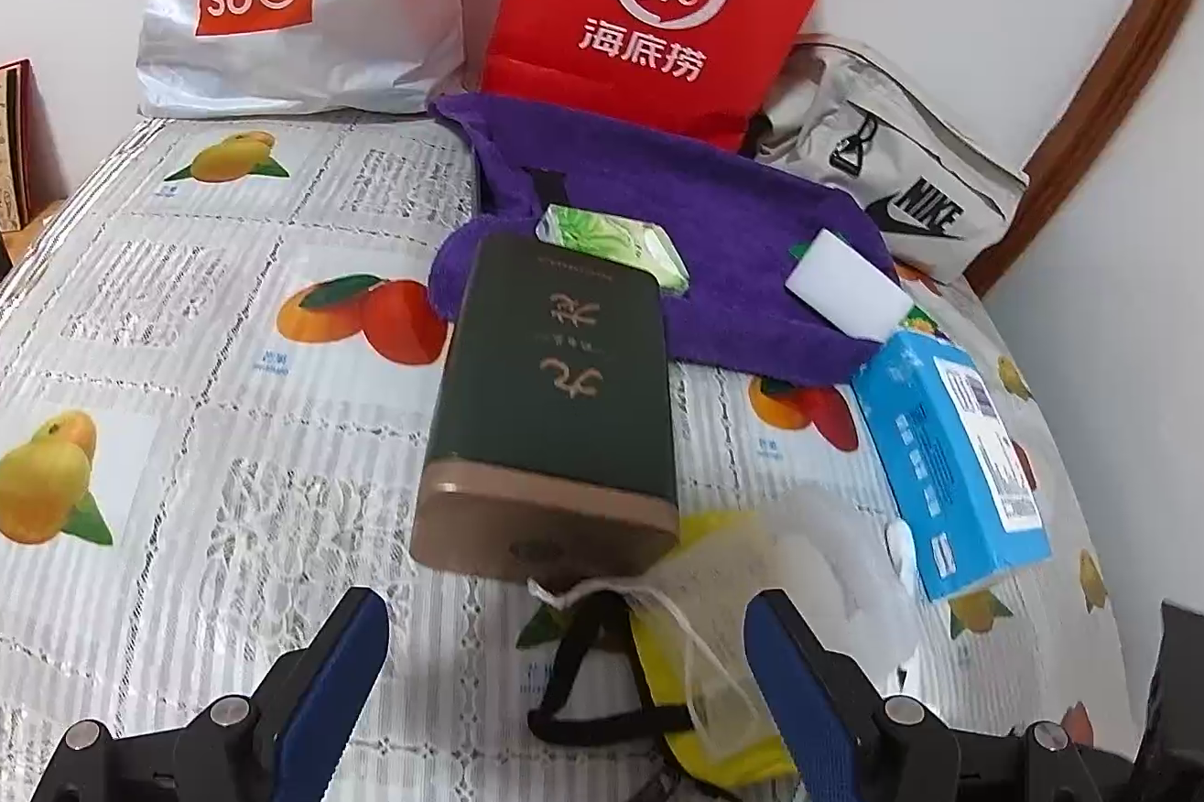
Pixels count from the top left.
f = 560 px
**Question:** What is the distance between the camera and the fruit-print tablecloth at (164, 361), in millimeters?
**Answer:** 203 millimeters.

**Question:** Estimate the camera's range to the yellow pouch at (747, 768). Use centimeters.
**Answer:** 16.2 centimeters.

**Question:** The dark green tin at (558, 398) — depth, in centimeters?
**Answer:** 17.7 centimeters.

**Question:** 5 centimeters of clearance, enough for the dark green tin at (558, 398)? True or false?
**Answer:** False.

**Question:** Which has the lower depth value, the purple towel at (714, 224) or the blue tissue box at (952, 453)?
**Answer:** The blue tissue box.

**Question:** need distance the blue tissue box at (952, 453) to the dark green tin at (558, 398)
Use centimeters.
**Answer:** 22.7 centimeters.

